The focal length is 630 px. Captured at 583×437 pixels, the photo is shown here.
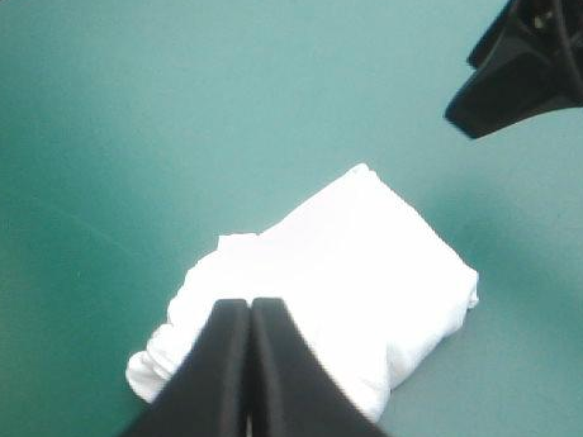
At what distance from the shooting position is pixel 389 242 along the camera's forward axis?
1.528 ft

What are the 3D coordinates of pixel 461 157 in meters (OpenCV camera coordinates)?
(0.130, -0.047, 0.488)

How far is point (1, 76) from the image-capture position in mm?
555

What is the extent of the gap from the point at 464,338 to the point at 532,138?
16.3cm

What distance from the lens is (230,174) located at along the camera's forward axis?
0.50 metres

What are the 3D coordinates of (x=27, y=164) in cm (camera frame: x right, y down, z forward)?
(-22.5, -4.6, 52.0)

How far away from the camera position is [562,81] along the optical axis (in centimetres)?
30.2

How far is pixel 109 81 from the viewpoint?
542mm

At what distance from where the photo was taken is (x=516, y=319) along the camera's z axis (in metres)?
0.44

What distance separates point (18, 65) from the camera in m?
0.56

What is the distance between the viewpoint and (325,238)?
1.534 ft

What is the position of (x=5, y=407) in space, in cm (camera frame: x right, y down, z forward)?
(-20.5, 13.5, 45.0)

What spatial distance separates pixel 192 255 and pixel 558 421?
0.27 meters

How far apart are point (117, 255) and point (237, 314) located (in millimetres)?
396

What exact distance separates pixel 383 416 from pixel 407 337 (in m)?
0.05

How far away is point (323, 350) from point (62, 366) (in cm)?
19.1

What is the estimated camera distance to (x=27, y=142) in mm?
527

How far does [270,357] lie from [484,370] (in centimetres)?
36.9
